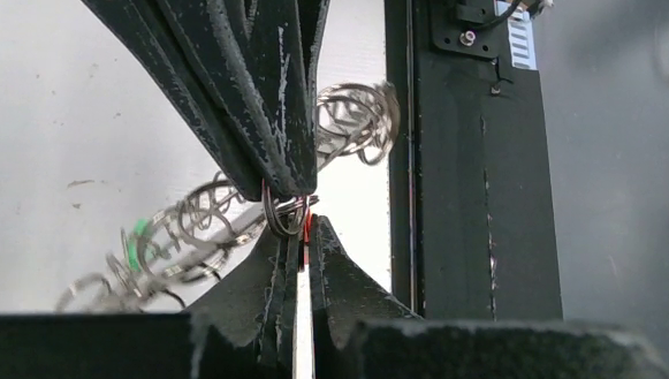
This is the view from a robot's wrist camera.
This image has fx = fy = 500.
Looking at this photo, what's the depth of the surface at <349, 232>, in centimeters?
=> 39.2 centimeters
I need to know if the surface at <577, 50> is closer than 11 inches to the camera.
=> no
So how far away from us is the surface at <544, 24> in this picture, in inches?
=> 20.0 inches
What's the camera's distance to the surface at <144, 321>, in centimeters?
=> 3.3 centimeters
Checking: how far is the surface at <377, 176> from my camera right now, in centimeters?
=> 41.1 centimeters
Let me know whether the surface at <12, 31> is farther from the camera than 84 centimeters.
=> no
